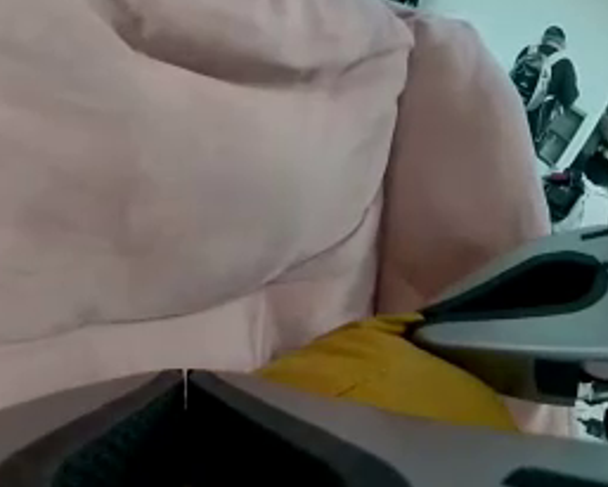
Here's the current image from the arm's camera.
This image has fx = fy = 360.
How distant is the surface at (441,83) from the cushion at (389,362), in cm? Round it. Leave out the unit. 25
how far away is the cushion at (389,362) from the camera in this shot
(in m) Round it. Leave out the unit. 0.14
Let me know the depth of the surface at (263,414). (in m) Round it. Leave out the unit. 0.08
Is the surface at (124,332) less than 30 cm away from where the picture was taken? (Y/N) Y
